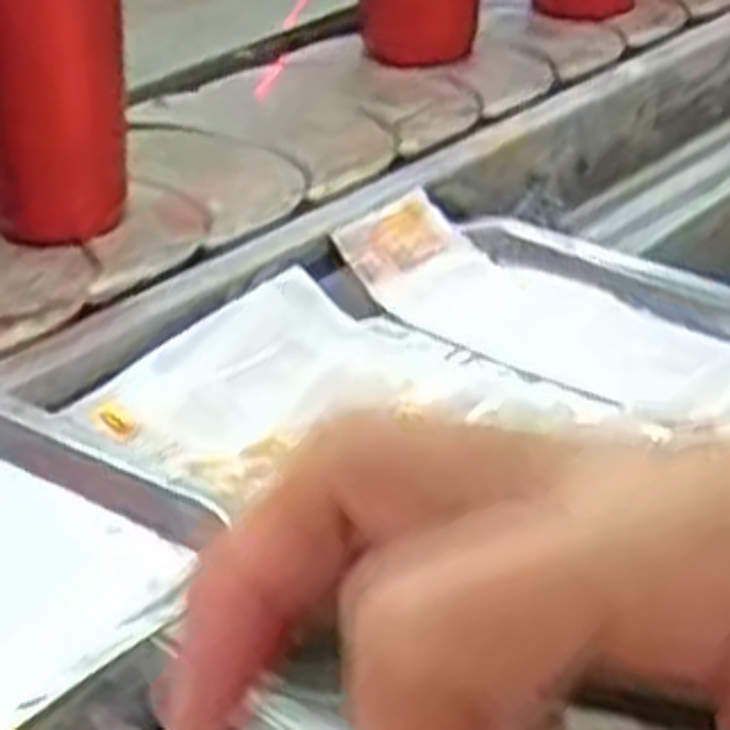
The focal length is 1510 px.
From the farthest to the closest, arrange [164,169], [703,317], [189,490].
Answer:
[164,169] → [703,317] → [189,490]

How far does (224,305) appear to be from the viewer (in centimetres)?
71.2

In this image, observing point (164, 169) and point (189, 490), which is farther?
point (164, 169)

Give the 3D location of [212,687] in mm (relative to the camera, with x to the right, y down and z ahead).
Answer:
(-21, 44, 201)

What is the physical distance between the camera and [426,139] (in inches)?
34.00

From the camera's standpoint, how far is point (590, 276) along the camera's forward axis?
0.744 metres

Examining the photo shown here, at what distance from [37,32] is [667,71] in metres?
0.393

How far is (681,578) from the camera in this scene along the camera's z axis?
165mm

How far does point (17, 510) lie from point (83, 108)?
0.913ft

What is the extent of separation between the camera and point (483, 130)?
0.861 meters

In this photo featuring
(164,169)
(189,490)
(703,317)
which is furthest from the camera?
(164,169)

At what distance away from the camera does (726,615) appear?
0.536 feet

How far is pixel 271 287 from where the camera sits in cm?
72.6

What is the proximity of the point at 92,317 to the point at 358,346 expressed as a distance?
127 mm

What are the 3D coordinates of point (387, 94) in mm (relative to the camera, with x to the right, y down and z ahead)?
(13, -165, 945)

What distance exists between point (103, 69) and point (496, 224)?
211 mm

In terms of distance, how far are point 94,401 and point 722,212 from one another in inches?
15.78

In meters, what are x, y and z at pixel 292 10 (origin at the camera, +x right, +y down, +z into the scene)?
(-0.051, -0.242, 1.052)

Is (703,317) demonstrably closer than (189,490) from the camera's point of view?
No

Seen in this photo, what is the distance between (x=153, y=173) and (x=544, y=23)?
31.7 cm

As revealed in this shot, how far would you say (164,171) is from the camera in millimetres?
854

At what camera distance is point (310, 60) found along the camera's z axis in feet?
3.237
